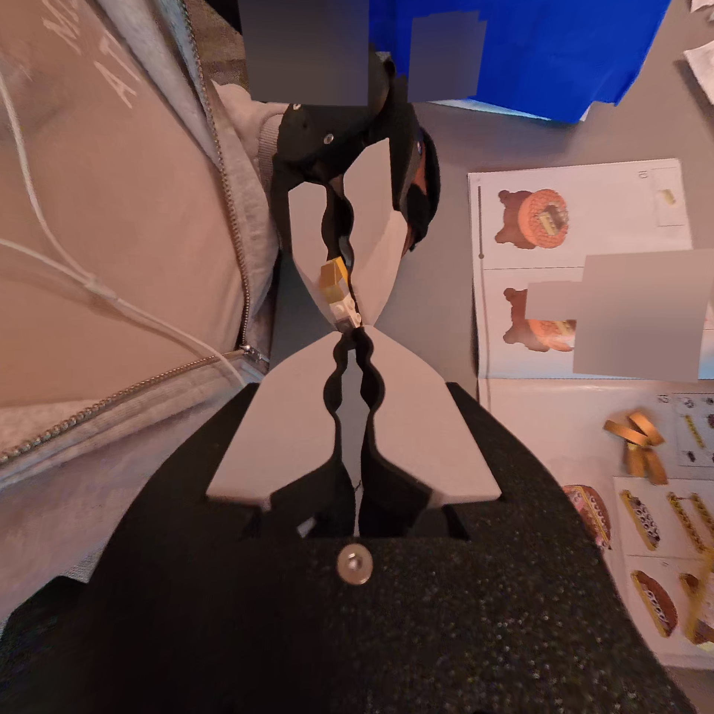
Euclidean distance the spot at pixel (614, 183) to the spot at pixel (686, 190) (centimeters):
5.7
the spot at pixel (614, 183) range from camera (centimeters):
26.6
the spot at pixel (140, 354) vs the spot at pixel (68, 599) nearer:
spot at pixel (140, 354)
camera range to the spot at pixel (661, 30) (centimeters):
28.4
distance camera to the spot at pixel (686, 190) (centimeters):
25.8
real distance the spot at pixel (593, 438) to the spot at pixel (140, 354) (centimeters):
31.5
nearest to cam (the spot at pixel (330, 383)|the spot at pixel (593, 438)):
spot at pixel (330, 383)
